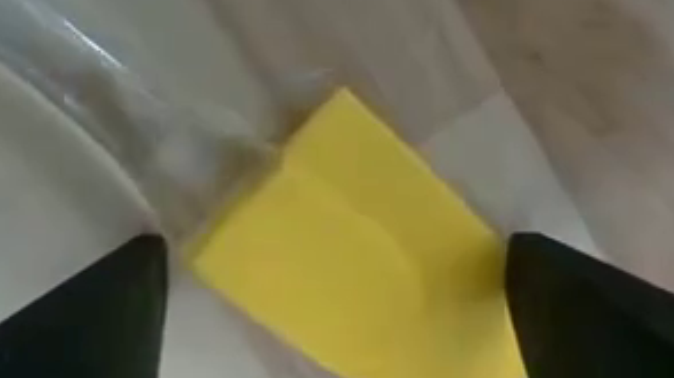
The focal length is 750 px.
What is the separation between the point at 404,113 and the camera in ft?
0.325

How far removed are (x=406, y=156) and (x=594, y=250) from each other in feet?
0.113

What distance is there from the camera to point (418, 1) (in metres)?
0.092

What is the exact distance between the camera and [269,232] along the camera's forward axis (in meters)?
0.100

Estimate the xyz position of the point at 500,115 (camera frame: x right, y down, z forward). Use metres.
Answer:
(0.022, -0.010, 0.101)

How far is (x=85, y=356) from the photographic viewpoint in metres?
0.071

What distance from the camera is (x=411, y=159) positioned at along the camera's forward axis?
0.099 meters

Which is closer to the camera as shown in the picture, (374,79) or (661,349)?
(661,349)

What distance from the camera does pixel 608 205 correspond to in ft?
0.359

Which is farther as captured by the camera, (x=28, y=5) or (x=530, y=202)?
(x=530, y=202)

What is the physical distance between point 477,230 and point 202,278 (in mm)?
40

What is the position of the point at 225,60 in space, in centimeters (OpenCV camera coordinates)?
(-1.4, -1.6, 9.3)

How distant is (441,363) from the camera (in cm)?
11.4

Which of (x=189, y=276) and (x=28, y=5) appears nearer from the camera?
(x=28, y=5)

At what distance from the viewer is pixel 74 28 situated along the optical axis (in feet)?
0.291

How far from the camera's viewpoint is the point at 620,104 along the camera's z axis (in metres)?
0.102

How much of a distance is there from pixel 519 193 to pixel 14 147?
6.9 cm

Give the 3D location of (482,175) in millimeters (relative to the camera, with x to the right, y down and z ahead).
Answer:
(20, -2, 105)

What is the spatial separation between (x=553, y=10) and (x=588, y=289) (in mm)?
35

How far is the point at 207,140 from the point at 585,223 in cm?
5.5
